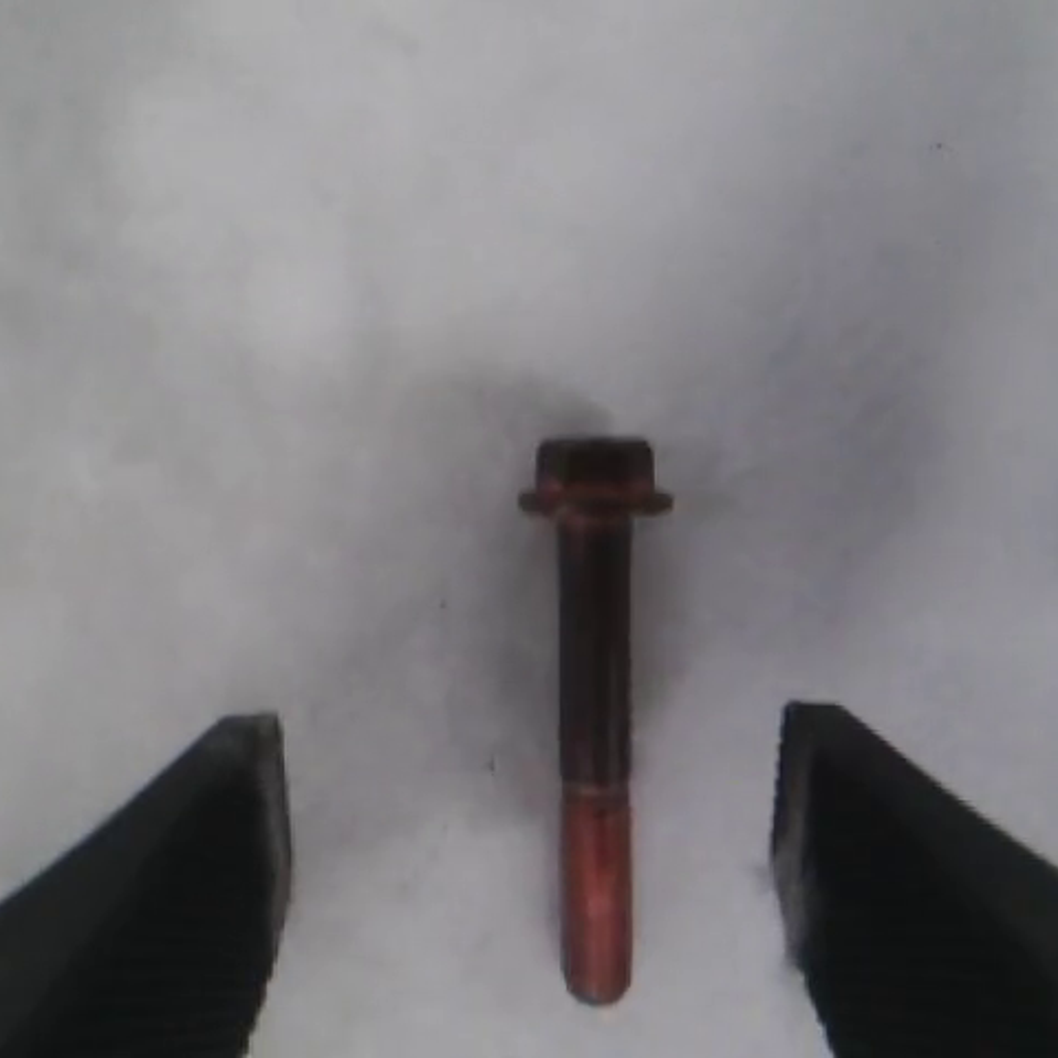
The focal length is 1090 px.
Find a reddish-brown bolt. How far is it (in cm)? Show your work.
Position in the image: (598, 730)
Endpoints: (596, 439), (596, 1003)
Size in the image = 1003 − 439 = 564 px
Actual size ≈ 7.7 cm
Depth = focal length × actual size ÷ size in the image = 1090 × 7.7 ÷ 564 = 14.9 cm
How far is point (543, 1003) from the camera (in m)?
0.157
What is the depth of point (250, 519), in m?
0.152
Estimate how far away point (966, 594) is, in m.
0.174
